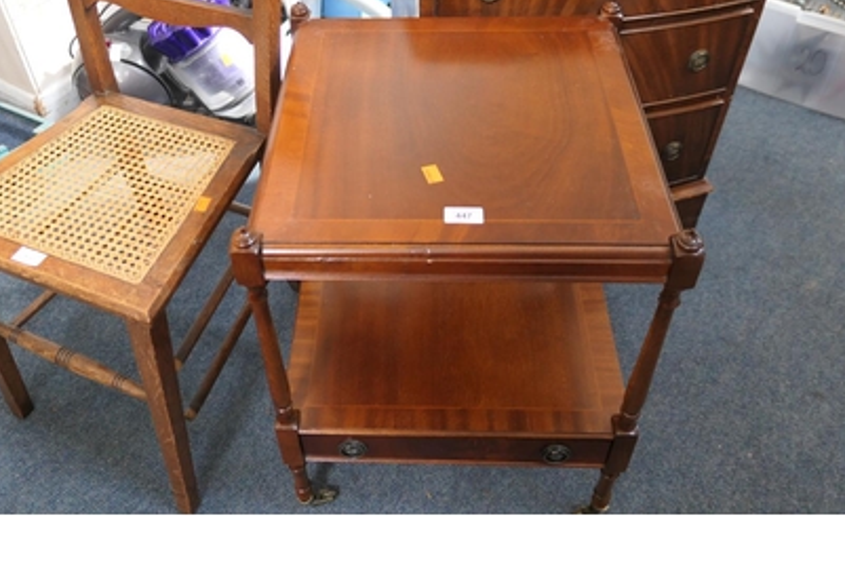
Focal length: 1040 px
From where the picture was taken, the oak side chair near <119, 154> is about 1.45 m away.
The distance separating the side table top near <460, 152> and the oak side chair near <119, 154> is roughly 0.52 m.
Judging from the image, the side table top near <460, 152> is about 0.44 m long.
